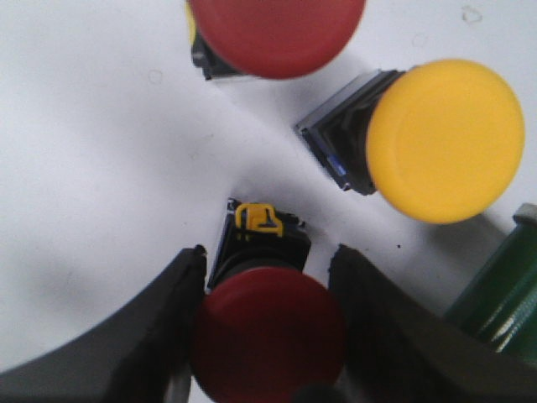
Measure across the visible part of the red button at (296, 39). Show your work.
Physical size ≈ 3.1 cm
Endpoints: (205, 39), (349, 39)
Size in pixels = 349 - 205 = 144 px
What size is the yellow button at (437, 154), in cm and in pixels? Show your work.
Physical size ≈ 3.8 cm
Endpoints: (408, 214), (483, 65)
Size in pixels = √((483 - 408)² + (214 - 65)²) = 167 px
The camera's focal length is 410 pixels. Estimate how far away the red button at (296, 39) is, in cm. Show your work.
Distance from the camera = focal length · physical size / size in pixels = 410 · 3.1 / 144 = 8.8 cm
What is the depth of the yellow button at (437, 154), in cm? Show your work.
Distance from the camera = focal length · physical size / size in pixels = 410 · 3.8 / 167 = 9.3 cm
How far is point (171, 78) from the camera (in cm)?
15.8
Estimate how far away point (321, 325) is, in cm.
9.9
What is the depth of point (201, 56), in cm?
12.0
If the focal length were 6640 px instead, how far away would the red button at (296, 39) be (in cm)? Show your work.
Distance from the camera = focal length · physical size / size in pixels = 6640 · 3.1 / 144 = 142.9 cm
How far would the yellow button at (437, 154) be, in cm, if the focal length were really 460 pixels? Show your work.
Distance from the camera = focal length · physical size / size in pixels = 460 · 3.8 / 167 = 10.5 cm
